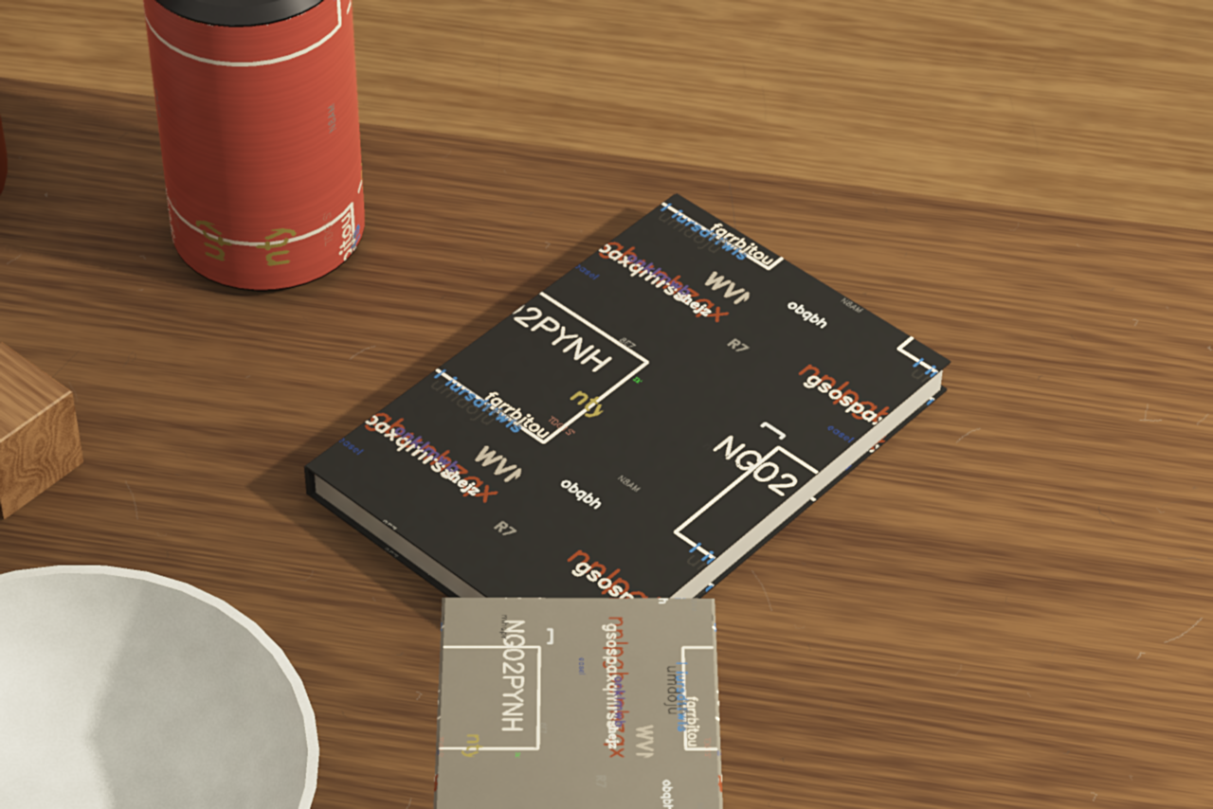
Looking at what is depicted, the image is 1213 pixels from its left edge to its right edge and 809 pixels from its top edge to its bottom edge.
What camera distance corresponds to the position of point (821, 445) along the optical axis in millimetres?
978

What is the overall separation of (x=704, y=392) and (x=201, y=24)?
197mm

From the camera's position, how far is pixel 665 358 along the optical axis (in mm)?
1005

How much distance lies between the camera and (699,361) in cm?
100.4

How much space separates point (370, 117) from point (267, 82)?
1.451m

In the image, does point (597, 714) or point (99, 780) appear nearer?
point (597, 714)

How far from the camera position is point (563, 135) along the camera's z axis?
2.406 meters

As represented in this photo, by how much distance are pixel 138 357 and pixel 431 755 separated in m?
0.194

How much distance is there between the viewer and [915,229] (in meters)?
1.069

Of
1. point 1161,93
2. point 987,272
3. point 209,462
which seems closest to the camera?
point 209,462

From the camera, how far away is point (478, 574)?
3.081ft

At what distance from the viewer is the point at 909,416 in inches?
39.58

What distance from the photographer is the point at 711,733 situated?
71.1 centimetres

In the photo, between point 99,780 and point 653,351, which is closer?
point 99,780

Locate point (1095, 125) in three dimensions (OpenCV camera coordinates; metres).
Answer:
(0.382, -0.218, 2.422)

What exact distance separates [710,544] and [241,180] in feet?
0.647

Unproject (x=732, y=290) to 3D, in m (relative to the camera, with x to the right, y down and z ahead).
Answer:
(0.042, -0.038, 1.027)

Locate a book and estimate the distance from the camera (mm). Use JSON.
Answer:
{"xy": [630, 422], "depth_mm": 984}
